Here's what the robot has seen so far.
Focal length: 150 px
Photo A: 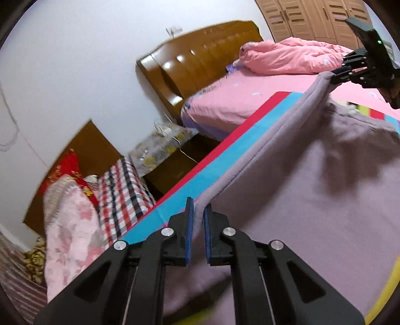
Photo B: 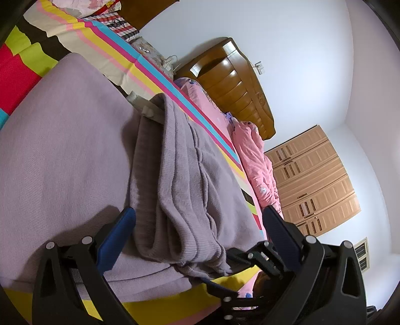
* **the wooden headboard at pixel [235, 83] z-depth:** 147.6 cm
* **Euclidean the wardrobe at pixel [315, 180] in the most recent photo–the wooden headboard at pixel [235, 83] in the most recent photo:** 211.9 cm
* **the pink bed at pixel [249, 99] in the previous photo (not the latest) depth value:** 75.6 cm
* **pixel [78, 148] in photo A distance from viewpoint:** 102.7 cm
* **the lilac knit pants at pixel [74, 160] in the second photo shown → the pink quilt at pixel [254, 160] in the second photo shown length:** 132.5 cm
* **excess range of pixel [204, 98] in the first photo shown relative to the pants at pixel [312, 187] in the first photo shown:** 94.0 cm
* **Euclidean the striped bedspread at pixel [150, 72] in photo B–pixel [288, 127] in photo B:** 274.3 cm
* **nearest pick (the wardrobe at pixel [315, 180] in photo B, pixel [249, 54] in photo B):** pixel [249, 54] in photo B
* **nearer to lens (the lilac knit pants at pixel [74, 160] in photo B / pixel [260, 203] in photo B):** the lilac knit pants at pixel [74, 160] in photo B
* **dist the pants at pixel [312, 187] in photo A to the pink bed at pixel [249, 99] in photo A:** 74.0 cm
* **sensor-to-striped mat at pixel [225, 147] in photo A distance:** 42.4 cm
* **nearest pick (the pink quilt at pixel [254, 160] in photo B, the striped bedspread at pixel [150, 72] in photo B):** the striped bedspread
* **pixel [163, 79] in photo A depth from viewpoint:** 117.9 cm
